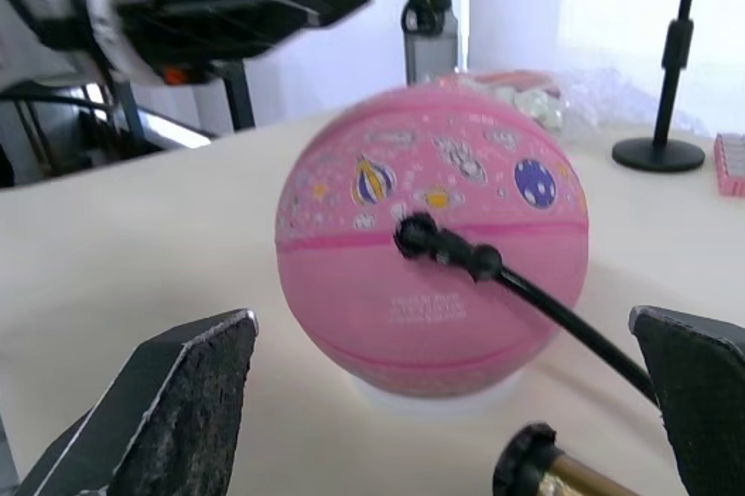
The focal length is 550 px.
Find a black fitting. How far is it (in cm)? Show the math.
Pixel: (420, 238)
Opposite edges: (398, 226), (497, 275)
Size in the image = √((497 - 398)² + (275 - 226)²) = 110 px
True size ≈ 4.7 cm
Depth = focal length · true size / size in the image = 550 · 4.7 / 110 = 23.5 cm
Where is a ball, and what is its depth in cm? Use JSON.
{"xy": [410, 327], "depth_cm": 26.0}
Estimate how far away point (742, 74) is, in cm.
68.7
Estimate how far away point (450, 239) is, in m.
0.234
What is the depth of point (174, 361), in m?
0.071
